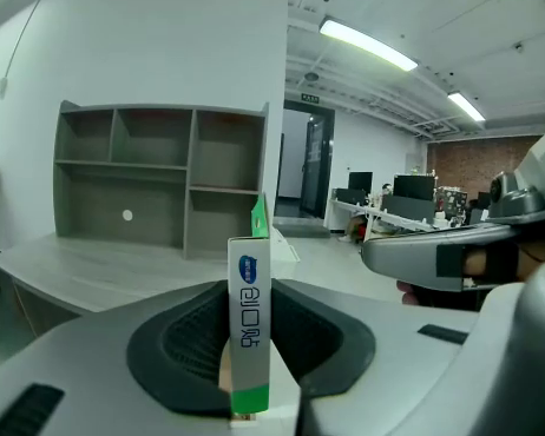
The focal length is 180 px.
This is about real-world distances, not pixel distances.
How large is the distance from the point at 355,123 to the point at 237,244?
4.44 meters

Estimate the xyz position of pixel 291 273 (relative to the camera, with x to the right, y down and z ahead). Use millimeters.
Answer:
(133, 373, 1188)

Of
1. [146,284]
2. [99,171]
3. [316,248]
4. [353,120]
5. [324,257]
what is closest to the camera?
[146,284]

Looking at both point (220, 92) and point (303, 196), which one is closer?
point (220, 92)

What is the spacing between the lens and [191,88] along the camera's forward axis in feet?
1.87

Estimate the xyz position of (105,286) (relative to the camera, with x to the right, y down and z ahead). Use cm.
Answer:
(-43.7, 20.5, 34.7)

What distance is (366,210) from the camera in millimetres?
2690

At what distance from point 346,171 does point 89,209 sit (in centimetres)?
411.1

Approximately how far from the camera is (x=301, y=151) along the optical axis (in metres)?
4.22

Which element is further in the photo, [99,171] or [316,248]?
[316,248]

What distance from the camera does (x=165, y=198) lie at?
0.65 meters

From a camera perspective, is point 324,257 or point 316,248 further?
point 316,248

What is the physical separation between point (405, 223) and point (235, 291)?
8.348 ft

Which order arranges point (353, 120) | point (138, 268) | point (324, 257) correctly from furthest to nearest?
point (353, 120), point (324, 257), point (138, 268)

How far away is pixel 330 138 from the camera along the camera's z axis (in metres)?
3.49

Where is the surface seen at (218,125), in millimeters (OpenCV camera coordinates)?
(-207, -370, 628)

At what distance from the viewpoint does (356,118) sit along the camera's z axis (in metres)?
3.51

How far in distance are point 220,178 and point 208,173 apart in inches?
2.04

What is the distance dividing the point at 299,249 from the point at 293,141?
8.708 feet

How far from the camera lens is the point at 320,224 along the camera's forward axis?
382.6 cm

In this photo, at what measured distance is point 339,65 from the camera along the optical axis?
6.637ft

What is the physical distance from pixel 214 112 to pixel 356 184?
10.316 feet

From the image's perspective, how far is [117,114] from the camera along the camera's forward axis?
0.42m
